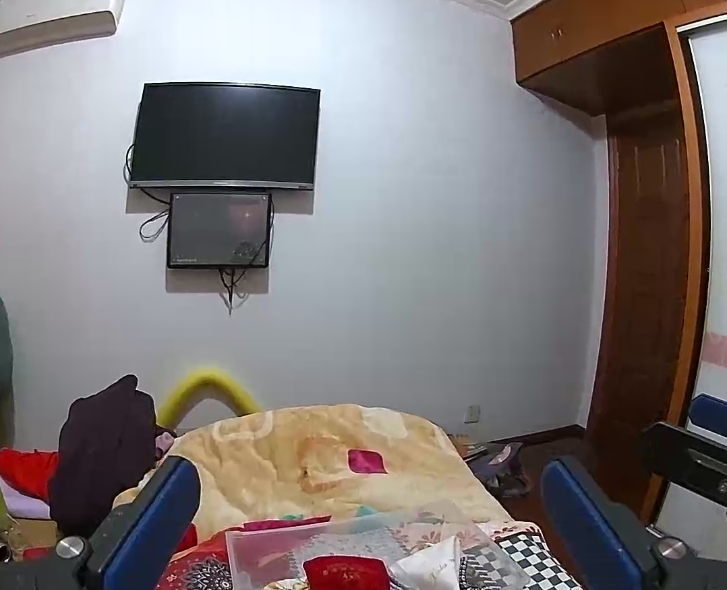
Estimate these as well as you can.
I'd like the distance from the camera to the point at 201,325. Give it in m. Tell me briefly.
That's 1.56m.
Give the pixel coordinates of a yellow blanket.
332,453
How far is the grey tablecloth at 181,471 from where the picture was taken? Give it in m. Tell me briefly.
I don't see the grey tablecloth anywhere in the frame.
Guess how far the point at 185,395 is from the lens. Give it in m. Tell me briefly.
Its depth is about 1.53m.
